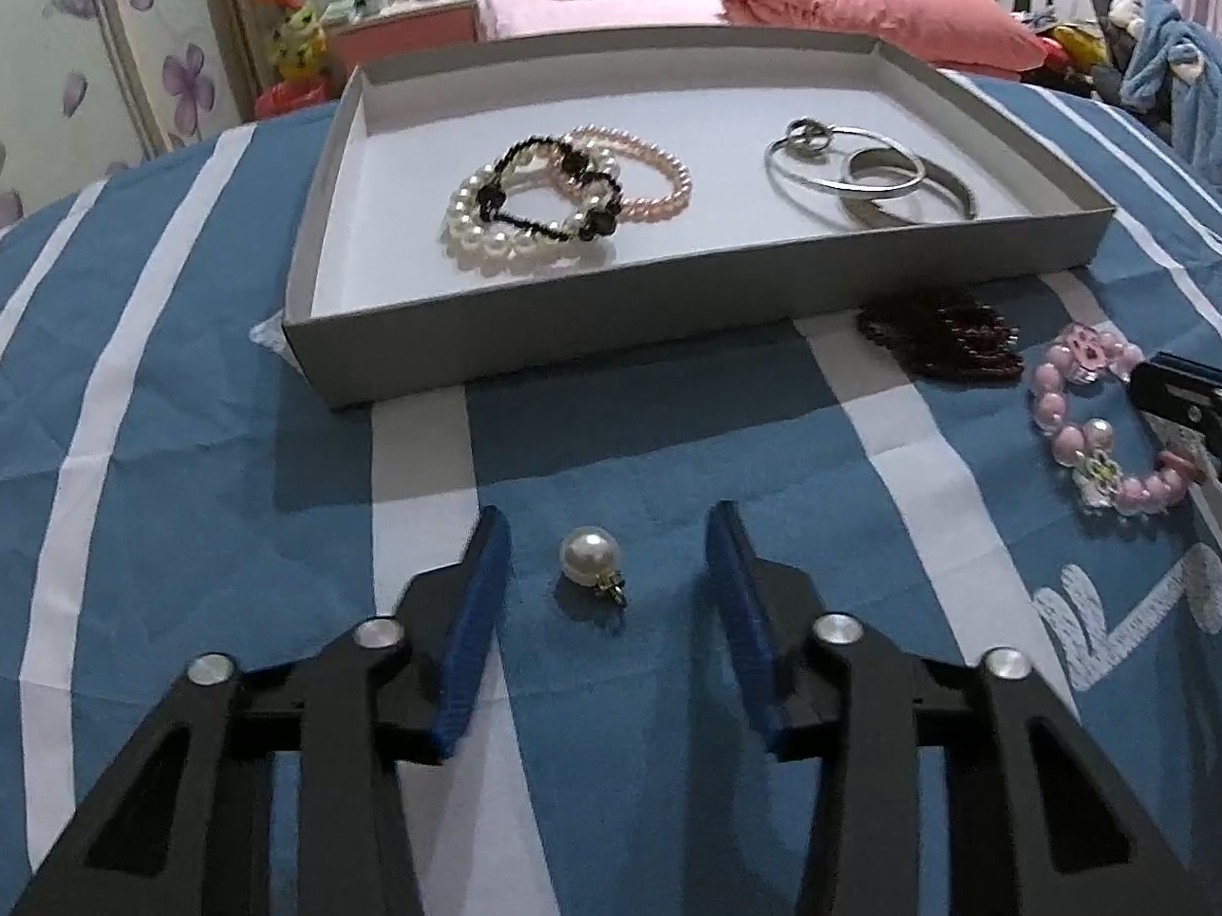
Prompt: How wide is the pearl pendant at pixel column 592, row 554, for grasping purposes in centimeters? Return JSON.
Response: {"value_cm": 1.2}

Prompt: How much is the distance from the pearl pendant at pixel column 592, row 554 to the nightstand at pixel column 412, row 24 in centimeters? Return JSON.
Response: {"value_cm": 187.3}

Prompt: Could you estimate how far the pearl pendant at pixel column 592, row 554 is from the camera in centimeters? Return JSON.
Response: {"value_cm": 12.0}

